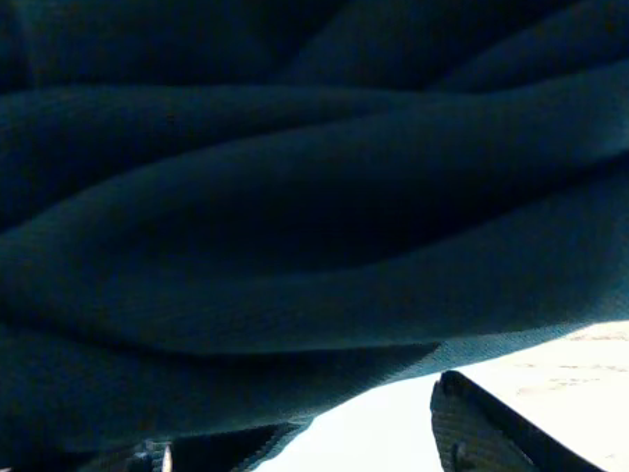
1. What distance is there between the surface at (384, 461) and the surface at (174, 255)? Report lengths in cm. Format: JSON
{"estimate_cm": 11}
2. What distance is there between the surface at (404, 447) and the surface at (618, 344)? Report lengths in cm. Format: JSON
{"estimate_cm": 7}
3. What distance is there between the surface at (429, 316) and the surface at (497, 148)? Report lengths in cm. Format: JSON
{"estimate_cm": 3}
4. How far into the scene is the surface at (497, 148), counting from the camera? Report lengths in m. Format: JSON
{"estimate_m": 0.07}
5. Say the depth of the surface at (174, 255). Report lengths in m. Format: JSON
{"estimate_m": 0.07}
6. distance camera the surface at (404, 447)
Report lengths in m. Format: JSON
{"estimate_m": 0.14}
